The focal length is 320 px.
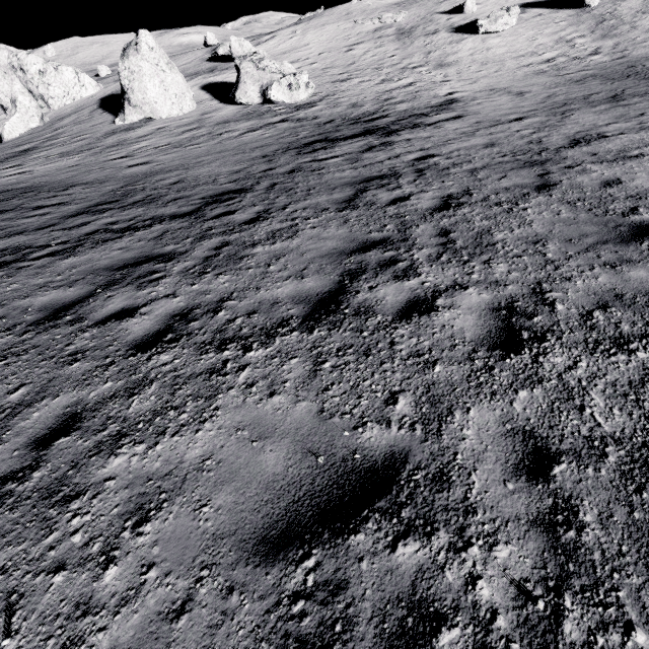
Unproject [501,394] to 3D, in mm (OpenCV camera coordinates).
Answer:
(1548, 616, 2838)

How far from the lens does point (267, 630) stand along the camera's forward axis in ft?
5.90

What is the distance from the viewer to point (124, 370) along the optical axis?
3664mm

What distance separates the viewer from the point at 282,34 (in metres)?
38.0

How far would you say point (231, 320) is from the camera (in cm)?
421

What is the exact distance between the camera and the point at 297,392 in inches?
123

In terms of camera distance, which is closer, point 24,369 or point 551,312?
point 551,312

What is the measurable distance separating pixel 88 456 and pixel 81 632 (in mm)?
1288

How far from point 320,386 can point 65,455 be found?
7.61ft

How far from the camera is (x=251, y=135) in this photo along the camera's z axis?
16391 millimetres

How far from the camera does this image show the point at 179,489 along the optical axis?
248 cm

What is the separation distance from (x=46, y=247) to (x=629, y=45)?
37.2 meters

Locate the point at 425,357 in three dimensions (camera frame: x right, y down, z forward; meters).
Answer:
(1.03, 0.33, 3.30)

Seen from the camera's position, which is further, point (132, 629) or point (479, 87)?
point (479, 87)

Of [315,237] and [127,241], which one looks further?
[127,241]

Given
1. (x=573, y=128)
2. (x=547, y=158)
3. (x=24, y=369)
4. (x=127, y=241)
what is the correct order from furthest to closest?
(x=573, y=128) → (x=547, y=158) → (x=127, y=241) → (x=24, y=369)

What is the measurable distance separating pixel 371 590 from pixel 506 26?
4111 cm

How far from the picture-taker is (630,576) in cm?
180

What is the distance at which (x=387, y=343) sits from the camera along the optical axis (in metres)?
3.53

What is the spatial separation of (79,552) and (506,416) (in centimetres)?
330

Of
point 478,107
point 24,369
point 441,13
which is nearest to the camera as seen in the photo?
point 24,369

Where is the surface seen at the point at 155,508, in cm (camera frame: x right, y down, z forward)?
(-124, 135, 239)

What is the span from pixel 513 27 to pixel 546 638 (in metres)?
42.1
